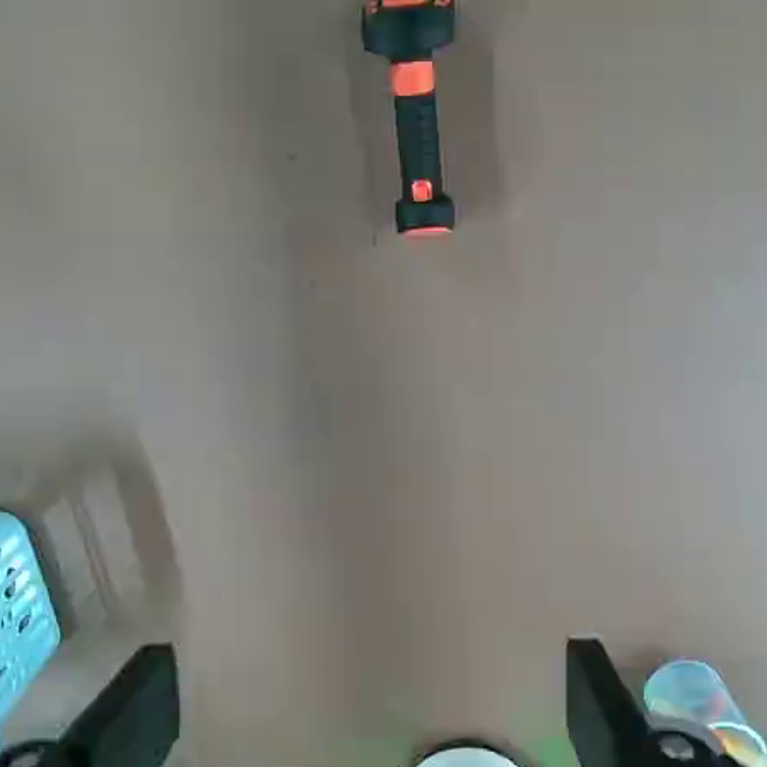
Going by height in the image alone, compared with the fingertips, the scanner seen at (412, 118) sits higher.
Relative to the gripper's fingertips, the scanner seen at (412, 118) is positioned 0.01 m to the right, 0.23 m up and 0.37 m forward.
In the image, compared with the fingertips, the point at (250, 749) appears lower.
